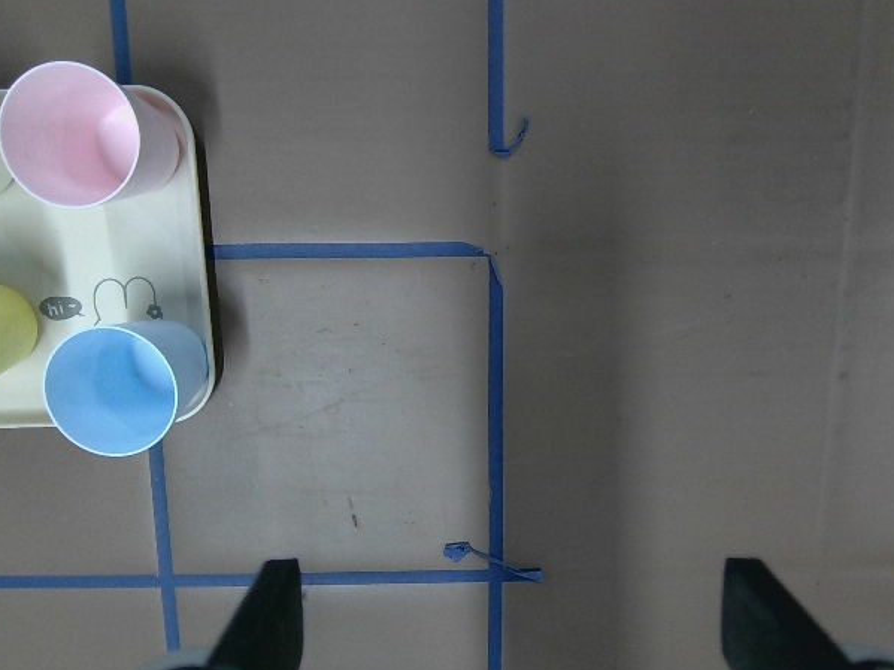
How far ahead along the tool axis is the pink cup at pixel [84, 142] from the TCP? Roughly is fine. 29 cm
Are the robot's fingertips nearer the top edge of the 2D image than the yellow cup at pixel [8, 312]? no
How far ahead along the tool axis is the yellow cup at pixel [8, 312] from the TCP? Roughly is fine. 28 cm
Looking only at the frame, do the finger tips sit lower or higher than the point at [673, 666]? higher
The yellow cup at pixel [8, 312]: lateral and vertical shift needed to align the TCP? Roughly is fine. left 31 cm / up 3 cm
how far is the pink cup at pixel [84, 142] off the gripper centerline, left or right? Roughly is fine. left 26 cm
